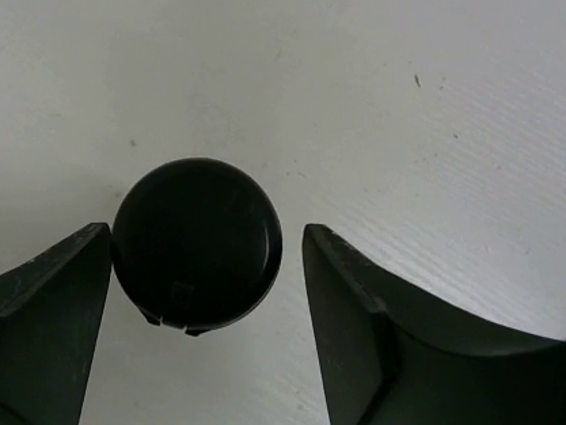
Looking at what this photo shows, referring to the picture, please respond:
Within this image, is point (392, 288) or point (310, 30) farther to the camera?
point (310, 30)

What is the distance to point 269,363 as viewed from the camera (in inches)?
8.87

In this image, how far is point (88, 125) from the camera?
0.747 feet

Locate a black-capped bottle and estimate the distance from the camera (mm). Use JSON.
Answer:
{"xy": [197, 245], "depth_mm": 122}

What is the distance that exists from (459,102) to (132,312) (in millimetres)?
175

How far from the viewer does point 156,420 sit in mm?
216

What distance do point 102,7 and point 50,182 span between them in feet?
0.284

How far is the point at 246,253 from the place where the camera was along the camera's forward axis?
12.4 centimetres

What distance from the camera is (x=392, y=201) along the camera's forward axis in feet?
0.792

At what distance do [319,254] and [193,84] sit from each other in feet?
0.459

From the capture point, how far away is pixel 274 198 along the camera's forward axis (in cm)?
23.5

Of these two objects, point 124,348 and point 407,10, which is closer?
point 124,348

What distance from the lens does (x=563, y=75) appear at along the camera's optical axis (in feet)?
0.855

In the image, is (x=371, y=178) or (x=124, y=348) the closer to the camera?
(x=124, y=348)

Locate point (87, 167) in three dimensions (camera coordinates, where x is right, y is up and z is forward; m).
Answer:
(-0.086, 0.020, 0.225)

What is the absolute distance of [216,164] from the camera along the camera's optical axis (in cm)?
12.7

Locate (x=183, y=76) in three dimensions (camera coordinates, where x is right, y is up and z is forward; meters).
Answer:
(-0.046, 0.062, 0.236)

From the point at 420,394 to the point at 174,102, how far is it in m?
0.195
